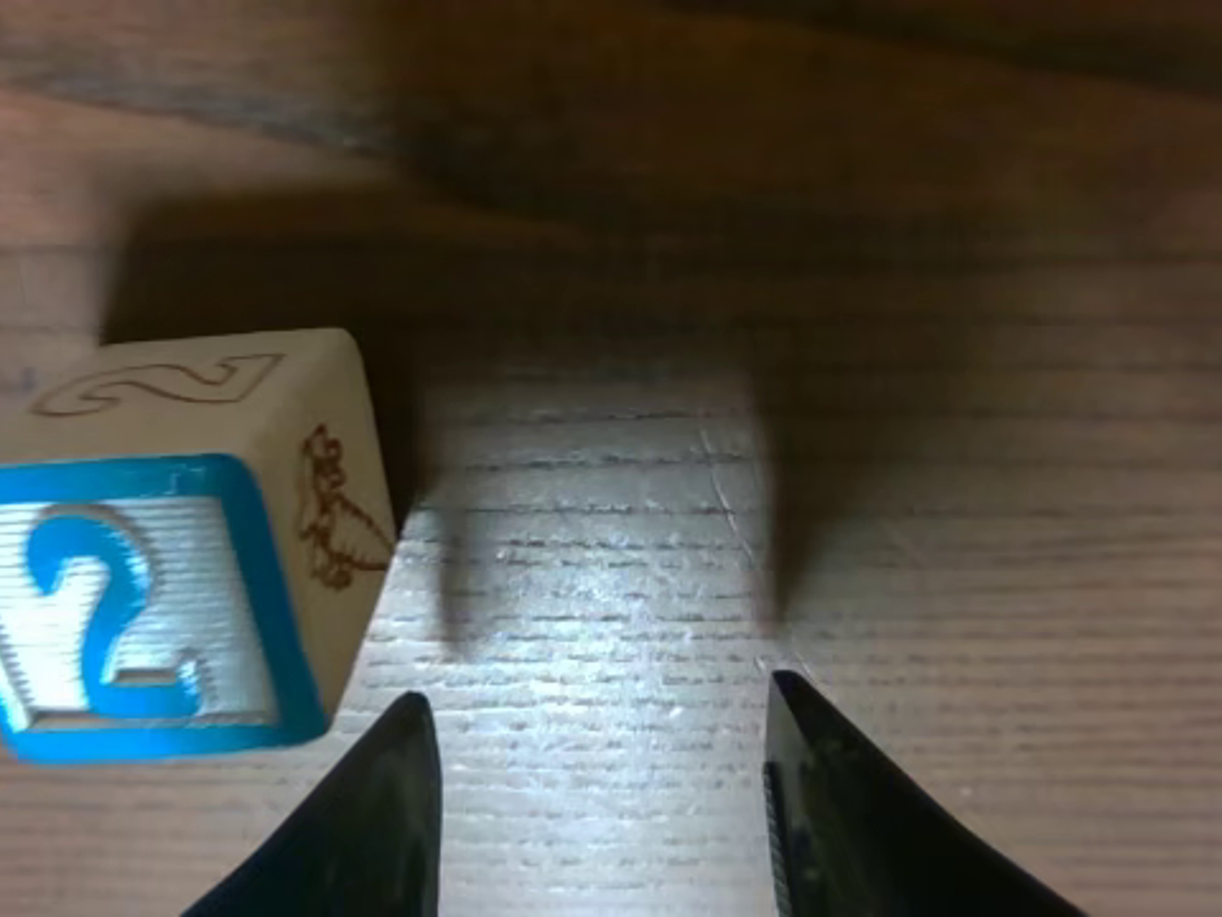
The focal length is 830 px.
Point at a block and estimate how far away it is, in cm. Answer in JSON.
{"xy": [148, 546], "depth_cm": 6.5}
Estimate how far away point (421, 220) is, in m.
0.083
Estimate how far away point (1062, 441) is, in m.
0.092
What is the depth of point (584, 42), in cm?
7.6
